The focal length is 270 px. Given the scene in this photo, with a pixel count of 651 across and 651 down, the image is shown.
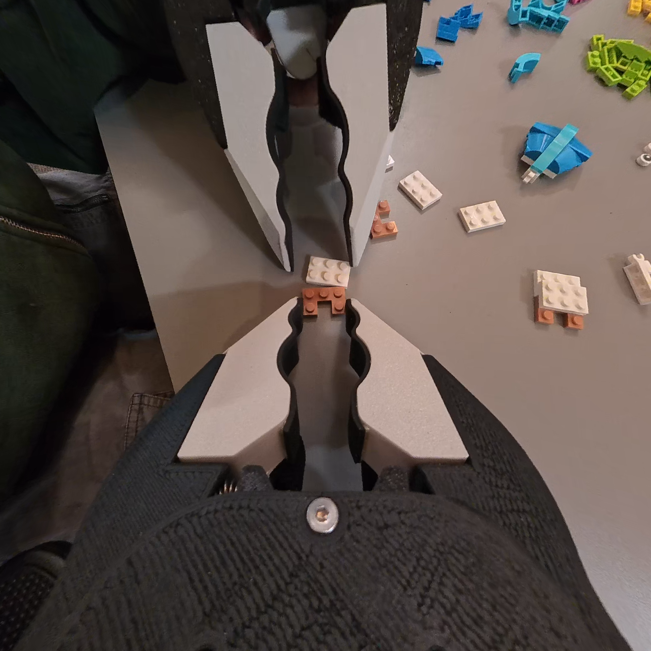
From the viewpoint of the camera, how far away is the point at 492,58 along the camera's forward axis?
0.700ft

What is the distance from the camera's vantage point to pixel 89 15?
0.531 ft

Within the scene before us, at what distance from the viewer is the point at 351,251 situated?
149 millimetres

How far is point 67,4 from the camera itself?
0.153 m

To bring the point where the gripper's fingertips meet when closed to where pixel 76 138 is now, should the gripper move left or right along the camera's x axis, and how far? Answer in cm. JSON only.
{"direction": "left", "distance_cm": 19.1}

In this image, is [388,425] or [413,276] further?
[413,276]

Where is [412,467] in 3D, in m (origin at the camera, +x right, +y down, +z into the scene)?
(0.020, 0.033, 0.063)

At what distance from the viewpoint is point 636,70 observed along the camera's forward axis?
20.4 cm

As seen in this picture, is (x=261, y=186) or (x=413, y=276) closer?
(x=261, y=186)

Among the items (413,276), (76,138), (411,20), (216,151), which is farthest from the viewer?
(76,138)

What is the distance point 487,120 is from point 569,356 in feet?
0.561

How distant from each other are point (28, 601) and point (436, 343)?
0.705ft

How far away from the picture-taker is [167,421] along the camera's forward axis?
72 millimetres

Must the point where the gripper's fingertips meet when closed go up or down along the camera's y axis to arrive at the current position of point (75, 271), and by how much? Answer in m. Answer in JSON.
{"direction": "up", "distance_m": 0.030}

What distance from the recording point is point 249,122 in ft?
0.389

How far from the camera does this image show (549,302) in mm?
150

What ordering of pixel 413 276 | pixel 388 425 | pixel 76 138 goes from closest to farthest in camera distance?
pixel 388 425 → pixel 413 276 → pixel 76 138

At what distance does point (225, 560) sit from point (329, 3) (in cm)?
17.6

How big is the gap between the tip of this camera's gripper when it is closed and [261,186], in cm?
6.5

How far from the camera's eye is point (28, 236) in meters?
0.202

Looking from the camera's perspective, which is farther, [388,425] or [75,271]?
[75,271]

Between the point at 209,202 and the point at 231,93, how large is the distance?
73mm

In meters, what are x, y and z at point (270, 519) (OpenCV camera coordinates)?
(-0.010, 0.035, 0.050)

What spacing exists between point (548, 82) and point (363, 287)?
0.732 ft

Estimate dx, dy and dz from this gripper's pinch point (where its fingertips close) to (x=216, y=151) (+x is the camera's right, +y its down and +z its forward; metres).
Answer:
(-0.074, -0.106, 0.033)

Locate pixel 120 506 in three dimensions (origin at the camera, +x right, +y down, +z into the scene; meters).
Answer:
(-0.041, 0.036, 0.055)

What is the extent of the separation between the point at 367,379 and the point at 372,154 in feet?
0.336
